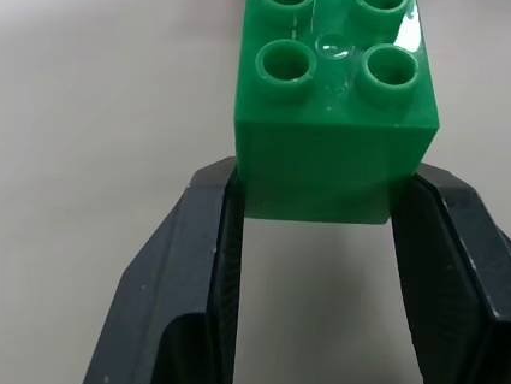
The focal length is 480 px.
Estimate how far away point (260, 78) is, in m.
0.075
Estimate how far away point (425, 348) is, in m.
0.075
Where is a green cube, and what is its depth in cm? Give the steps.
Position in the image: (336, 102)
Edges: (236, 93), (435, 104)
Apparent size = sqrt((435 - 236)^2 + (104 - 93)^2) = 199 px
True size: about 3.3 cm
Distance = focal length * true size / apparent size = 480 * 3.3 / 199 = 8.0 cm
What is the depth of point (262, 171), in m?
0.086
